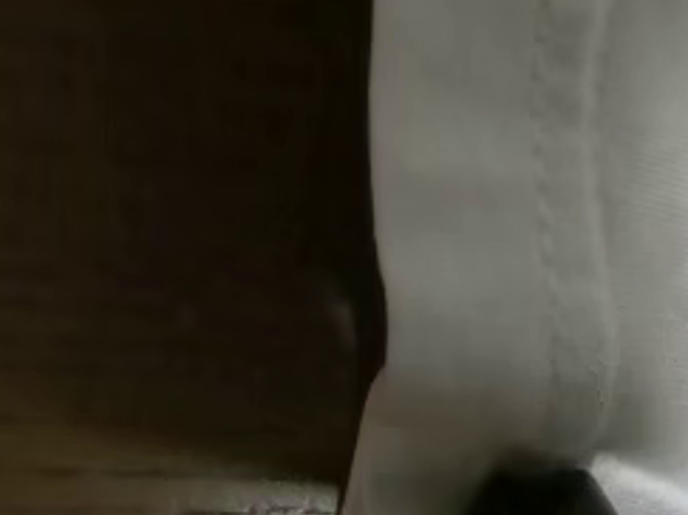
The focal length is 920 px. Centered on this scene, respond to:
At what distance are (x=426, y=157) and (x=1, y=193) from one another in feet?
0.110

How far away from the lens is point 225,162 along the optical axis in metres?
0.078

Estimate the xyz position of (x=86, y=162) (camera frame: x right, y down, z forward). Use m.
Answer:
(-0.020, -0.008, 0.078)

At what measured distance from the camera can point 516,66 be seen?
0.076 meters

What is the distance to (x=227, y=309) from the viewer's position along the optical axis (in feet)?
0.276

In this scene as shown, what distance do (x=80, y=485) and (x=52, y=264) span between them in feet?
0.074

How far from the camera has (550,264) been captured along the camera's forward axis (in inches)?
3.29

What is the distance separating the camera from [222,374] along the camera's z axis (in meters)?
0.087

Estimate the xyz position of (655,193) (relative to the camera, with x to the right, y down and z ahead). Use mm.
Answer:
(28, -6, 80)

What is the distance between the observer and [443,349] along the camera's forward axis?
8.7cm

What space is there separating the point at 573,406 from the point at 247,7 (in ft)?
0.159

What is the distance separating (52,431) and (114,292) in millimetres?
15

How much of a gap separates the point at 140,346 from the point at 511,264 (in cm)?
3.3

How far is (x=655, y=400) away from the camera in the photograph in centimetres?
8.9

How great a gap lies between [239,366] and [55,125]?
1.02 inches

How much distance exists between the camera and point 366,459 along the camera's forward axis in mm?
92

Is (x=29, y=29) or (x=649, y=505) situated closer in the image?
(x=29, y=29)

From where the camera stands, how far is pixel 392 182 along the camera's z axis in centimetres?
8.0

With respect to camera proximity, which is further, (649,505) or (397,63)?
(649,505)

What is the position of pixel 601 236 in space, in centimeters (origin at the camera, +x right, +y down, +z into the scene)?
(2.4, -0.2, 8.2)
